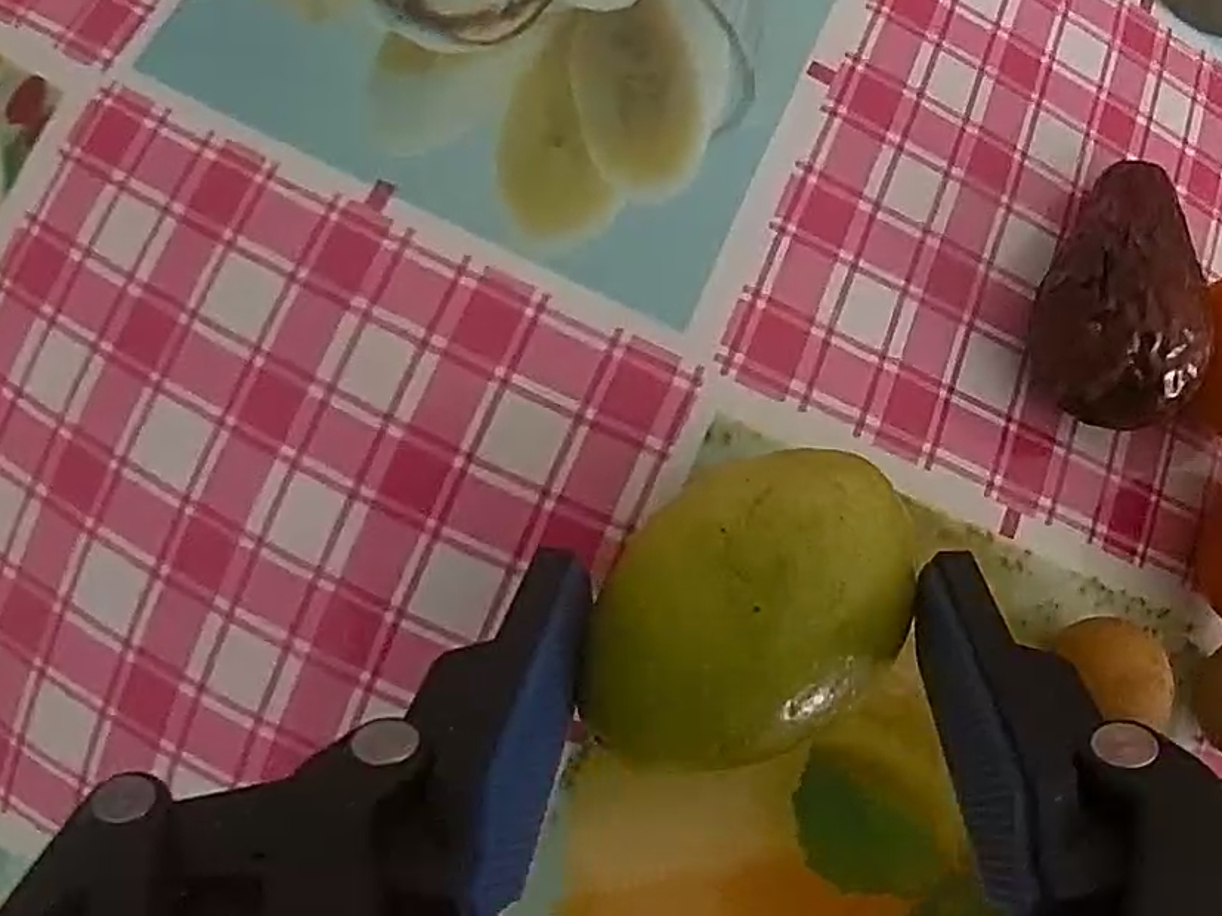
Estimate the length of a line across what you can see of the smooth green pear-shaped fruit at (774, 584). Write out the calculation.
Physical size ≈ 4.7 cm
Opposite edges: (611, 748), (884, 475)
Size in pixels = √((884 - 611)² + (748 - 475)²) = 386 px
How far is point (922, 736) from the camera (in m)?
0.141
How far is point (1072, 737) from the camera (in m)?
0.074
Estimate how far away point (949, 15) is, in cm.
17.6
